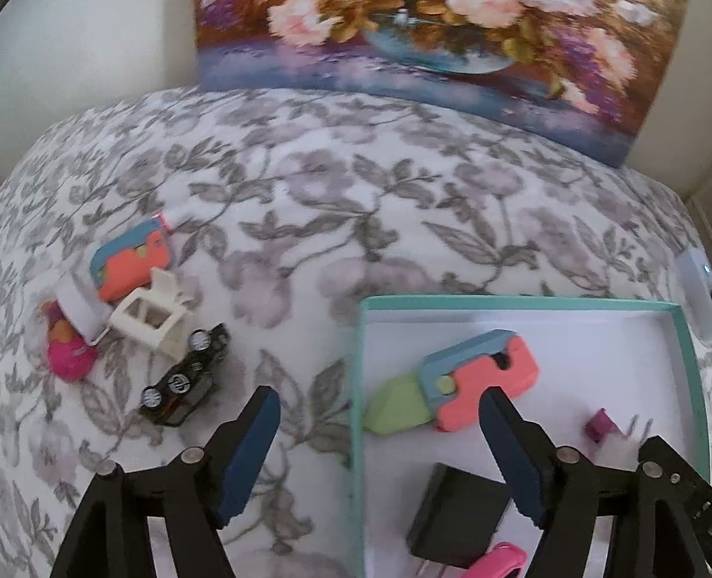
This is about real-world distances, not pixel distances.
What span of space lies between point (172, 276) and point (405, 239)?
0.160m

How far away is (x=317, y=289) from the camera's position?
0.207 metres

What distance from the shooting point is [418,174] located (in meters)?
0.262

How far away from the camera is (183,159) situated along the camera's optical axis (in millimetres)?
276

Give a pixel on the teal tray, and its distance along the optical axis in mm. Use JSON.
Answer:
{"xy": [358, 366], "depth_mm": 154}

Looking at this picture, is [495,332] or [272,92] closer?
[495,332]

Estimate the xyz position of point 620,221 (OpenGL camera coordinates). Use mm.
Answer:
(287, 80, -258)

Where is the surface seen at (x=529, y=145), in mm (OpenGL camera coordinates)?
(196, 170, -304)

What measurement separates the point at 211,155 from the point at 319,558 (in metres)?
0.337

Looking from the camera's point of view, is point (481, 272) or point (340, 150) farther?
point (340, 150)

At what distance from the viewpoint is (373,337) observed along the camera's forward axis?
18.7 cm

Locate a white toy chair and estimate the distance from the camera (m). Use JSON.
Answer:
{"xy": [151, 314], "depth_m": 0.177}

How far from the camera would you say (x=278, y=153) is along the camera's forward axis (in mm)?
272

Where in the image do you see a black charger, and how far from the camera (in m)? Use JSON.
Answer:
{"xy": [458, 518], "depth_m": 0.116}

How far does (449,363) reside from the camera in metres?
0.164

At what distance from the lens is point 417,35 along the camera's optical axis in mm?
265

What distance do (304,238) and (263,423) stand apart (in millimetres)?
155

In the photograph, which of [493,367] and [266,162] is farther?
[266,162]

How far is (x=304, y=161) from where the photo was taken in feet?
0.874

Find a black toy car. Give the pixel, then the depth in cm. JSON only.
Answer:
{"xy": [185, 377], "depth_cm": 14.9}

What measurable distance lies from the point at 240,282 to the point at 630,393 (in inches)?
11.81
